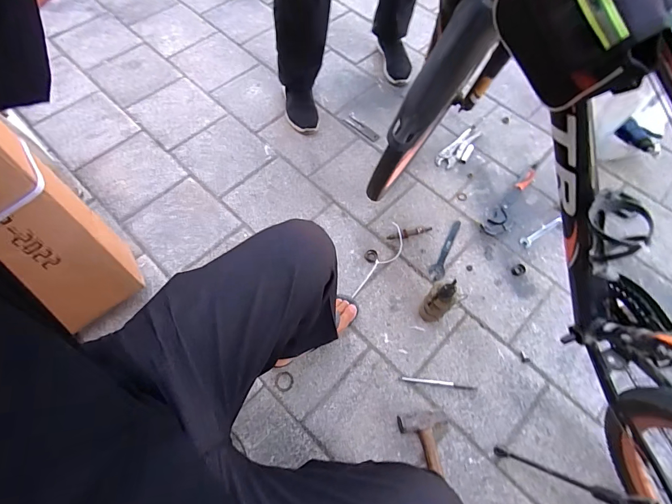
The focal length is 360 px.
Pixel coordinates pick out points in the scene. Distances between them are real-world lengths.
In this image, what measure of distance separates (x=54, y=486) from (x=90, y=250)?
0.667 m

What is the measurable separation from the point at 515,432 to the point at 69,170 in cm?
140.4

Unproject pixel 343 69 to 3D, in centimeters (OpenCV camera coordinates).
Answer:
(2.9, -68.6, 135.7)

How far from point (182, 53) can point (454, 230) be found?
1.138m

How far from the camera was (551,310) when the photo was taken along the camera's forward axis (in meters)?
0.986

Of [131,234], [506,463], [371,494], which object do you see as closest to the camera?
[371,494]

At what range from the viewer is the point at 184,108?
47.35 inches

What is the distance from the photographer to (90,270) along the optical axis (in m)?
0.782

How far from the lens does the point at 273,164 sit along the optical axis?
1.145 meters

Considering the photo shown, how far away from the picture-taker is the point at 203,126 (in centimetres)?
117.1

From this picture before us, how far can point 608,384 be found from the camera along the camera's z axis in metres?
0.630

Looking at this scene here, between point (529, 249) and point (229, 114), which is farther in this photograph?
point (229, 114)

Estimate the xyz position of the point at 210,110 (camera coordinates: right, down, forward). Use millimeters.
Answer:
(-421, -474, 1208)

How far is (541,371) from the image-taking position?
0.911m

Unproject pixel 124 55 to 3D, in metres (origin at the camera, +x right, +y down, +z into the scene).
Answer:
(-0.734, -0.683, 1.249)

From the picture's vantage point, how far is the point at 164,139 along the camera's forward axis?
1.144 meters

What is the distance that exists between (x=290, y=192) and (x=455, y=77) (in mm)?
649

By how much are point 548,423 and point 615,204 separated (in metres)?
0.609

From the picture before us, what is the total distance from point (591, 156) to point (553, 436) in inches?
27.25

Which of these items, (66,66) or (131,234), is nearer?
(131,234)

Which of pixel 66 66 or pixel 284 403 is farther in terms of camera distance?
pixel 66 66

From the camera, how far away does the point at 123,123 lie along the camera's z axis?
3.810 ft

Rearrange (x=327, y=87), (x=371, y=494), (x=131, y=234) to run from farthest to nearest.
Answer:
(x=327, y=87) > (x=131, y=234) > (x=371, y=494)
